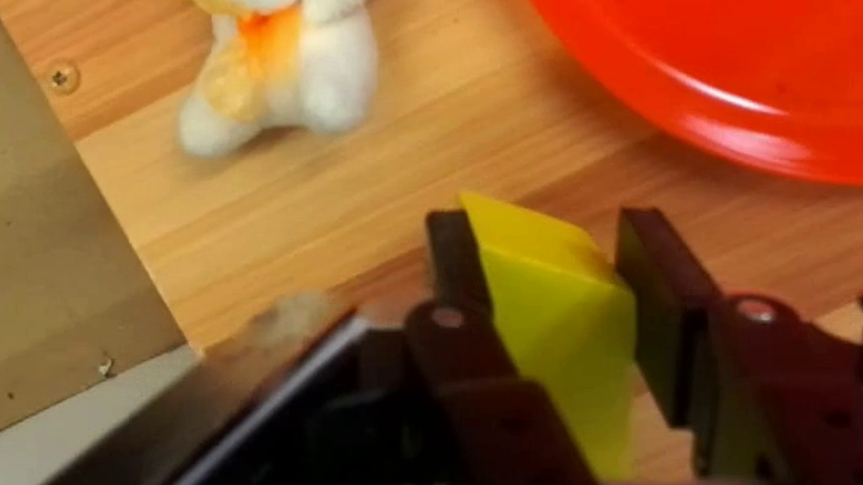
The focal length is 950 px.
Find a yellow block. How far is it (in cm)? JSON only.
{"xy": [566, 307], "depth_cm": 15.2}
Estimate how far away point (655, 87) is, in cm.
19.8
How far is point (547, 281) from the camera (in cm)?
15.0
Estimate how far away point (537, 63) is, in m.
0.217
